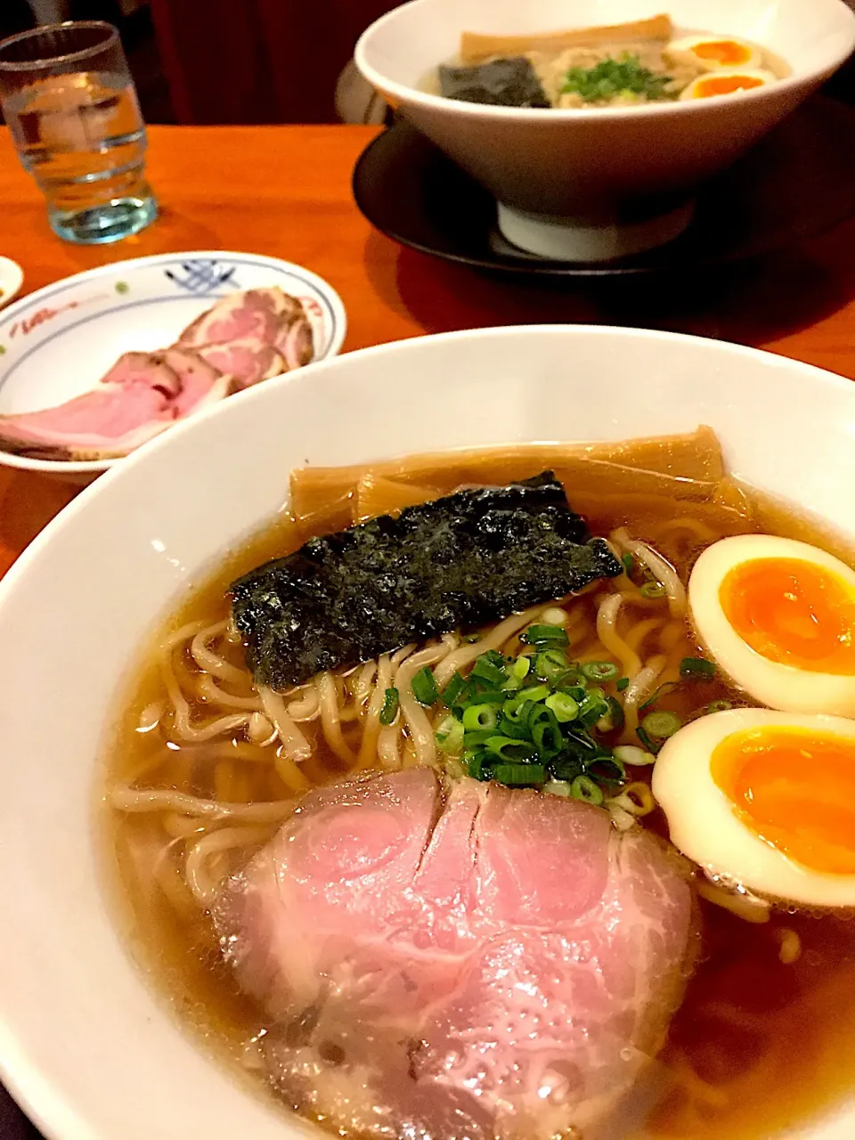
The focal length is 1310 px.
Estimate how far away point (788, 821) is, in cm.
40.3
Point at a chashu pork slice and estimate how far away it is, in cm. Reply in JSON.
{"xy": [244, 361], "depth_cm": 56.5}
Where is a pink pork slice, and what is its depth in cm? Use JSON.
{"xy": [239, 320], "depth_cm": 58.4}
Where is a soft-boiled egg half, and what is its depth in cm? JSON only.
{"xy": [727, 82], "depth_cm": 62.2}
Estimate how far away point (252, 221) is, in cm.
68.4
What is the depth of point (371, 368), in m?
0.49
